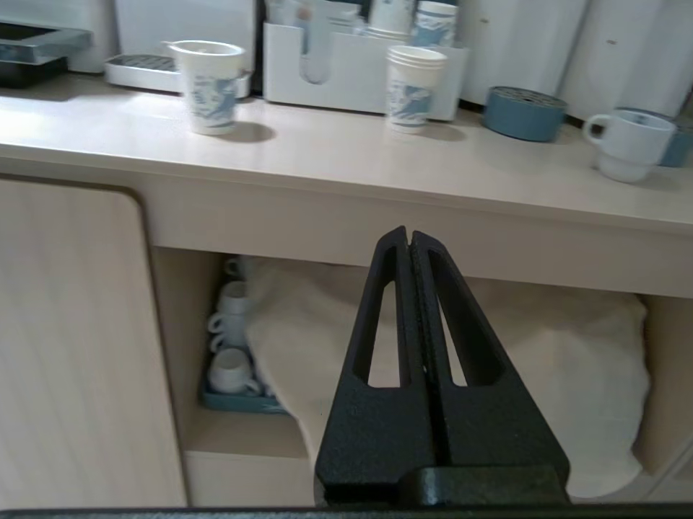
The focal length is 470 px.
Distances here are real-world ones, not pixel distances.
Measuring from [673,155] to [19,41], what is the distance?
2.832ft

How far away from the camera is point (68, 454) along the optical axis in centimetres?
73.6

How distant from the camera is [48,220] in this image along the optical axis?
508mm

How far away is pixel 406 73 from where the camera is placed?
599 millimetres

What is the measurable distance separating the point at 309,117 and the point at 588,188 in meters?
0.371

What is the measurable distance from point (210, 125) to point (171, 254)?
171mm

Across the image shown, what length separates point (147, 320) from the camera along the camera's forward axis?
0.583 meters

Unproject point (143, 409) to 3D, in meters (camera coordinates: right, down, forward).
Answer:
(-0.283, 0.210, 0.674)

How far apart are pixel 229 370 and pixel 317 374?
15.5 centimetres

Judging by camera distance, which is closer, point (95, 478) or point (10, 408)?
point (10, 408)

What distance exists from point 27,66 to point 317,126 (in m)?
0.355

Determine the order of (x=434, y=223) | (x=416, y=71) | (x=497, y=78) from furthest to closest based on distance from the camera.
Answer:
(x=497, y=78)
(x=416, y=71)
(x=434, y=223)

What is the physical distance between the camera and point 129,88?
66.7 centimetres

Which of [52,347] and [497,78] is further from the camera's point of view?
[497,78]

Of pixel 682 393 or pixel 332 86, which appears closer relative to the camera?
pixel 332 86

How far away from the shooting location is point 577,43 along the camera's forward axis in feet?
2.466

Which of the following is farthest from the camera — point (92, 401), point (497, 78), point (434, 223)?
point (497, 78)

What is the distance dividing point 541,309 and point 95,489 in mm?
799

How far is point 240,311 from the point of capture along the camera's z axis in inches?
31.94

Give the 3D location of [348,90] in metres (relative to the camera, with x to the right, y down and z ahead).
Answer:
(0.004, -0.240, 0.674)

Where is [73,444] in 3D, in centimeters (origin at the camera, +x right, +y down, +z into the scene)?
(-40.5, 27.6, 72.2)

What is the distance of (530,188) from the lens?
535 millimetres

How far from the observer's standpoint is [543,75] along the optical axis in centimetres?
74.7
